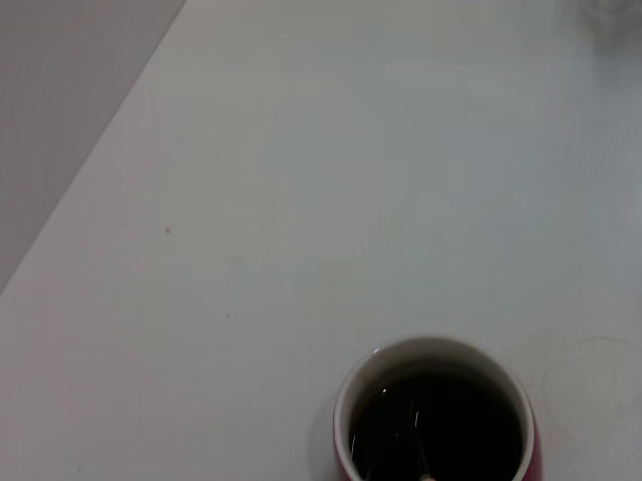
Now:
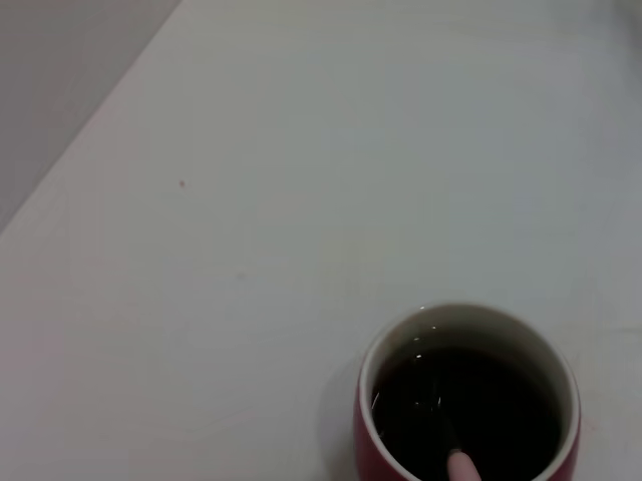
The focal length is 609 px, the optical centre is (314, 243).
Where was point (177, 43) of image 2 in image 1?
[151, 93]
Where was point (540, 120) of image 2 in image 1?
[500, 138]
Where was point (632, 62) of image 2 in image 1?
[585, 72]
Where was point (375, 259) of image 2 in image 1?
[354, 289]
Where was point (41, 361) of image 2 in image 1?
[47, 418]
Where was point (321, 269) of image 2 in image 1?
[303, 303]
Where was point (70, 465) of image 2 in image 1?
out of view
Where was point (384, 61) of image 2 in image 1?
[349, 93]
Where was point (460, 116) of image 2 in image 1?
[425, 141]
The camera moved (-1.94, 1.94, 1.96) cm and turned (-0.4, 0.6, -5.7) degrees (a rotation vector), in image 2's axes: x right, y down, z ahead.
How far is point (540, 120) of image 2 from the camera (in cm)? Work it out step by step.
Same point in image 1: (500, 138)
Lens distortion: small
Corrected for the turn = (500, 138) rotated by (0.4, -0.6, 5.7) degrees = (503, 153)
Shift in x = 503 − 540 = -37 px
Pixels from centre = 503 − 314 = 189 px
Depth = (focal length × move right − pixels from centre × move ahead) ÷ shift = (609 × (-1.94) − 189 × 1.96) ÷ (-37) = (-1181.46 − 370.44) ÷ (-37) = -1551.9 ÷ (-37) = 41.9 cm
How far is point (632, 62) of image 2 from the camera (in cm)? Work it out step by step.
Same point in image 1: (585, 72)
Lens distortion: small
Corrected for the turn = (585, 72) rotated by (0.4, -0.6, 5.7) degrees = (594, 96)
Shift in x = 594 − 632 = -38 px
Pixels from centre = 594 − 314 = 280 px
Depth = (focal length × move right − pixels from centre × move ahead) ÷ shift = (609 × (-1.94) − 280 × 1.96) ÷ (-38) = (-1181.46 − 548.8) ÷ (-38) = -1730.26 ÷ (-38) = 45.5 cm
